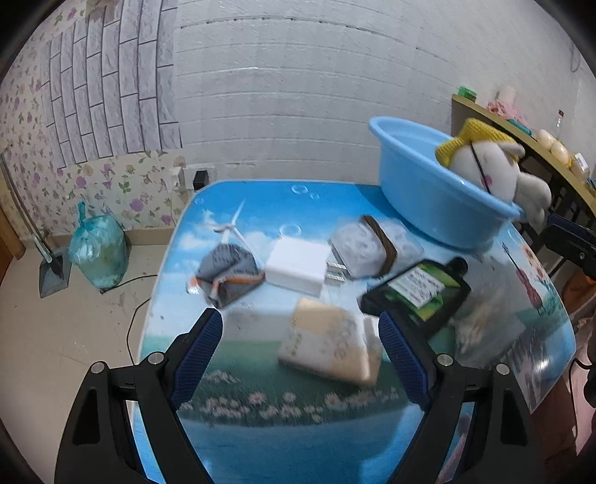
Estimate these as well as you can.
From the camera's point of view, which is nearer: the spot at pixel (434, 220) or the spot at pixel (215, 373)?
That's the spot at pixel (215, 373).
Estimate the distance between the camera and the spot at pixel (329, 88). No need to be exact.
I'd say 535 millimetres.
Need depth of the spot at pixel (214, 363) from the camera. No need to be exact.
132 millimetres or so.
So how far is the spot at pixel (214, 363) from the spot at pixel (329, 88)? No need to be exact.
687 millimetres
